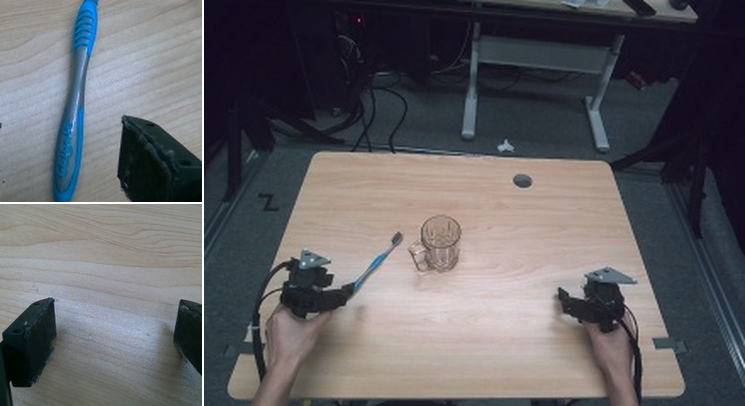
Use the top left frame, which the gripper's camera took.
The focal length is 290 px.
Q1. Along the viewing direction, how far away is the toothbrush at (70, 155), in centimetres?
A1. Close to 13.2 centimetres.

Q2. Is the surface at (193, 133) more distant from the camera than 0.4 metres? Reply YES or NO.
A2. NO

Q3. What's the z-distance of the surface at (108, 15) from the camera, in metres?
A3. Around 0.190 metres.

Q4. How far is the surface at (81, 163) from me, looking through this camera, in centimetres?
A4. The camera is 13.4 centimetres from the surface at (81, 163).

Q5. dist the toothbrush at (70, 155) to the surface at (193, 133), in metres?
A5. I get 0.071 metres.

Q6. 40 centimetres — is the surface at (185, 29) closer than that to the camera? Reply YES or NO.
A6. YES

